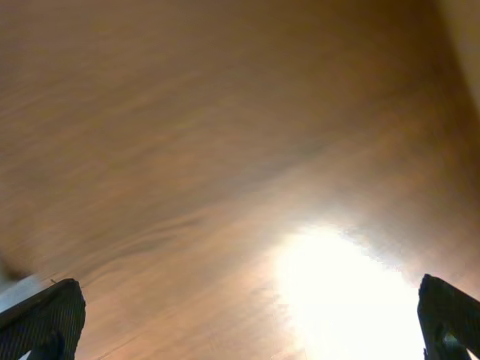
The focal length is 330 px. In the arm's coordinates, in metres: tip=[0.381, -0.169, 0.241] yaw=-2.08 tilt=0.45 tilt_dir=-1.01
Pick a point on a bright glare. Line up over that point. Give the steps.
Bright glare: pixel (341, 290)
Going straight down, the gripper lands at: (183, 204)
Gap right in the image ≈ 0.187 m
Gap up in the image ≈ -0.107 m
Image right, in the arm's axes = (cos(yaw), sin(yaw)) = (cos(-2.08), sin(-2.08)) = (-0.487, -0.873)
Image up, in the arm's axes = (-sin(yaw), cos(yaw)) = (0.873, -0.487)
Move = gap right · image right + gap up · image up = 0.187 · (-0.487, -0.873) + (-0.107) · (0.873, -0.487) = (-0.184, -0.111) m
Target = tip + move = (0.381, -0.169) + (-0.184, -0.111) = (0.197, -0.280) m
Length of the move = √((-0.184)² + (-0.111)²) = 0.215 m
Lined up already (within 0.02 m)? 0.215 ≥ 0.02, so no
